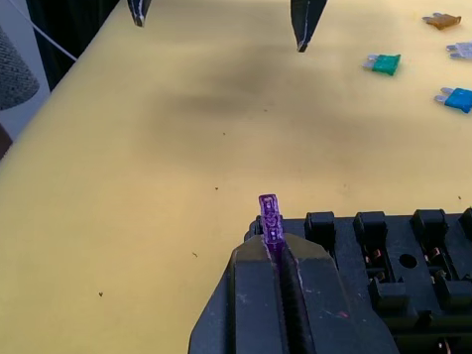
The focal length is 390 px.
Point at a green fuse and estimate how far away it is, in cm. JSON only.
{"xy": [385, 63], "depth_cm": 22.9}
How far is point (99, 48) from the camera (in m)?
0.259
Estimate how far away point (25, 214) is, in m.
0.164
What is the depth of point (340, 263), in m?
0.122
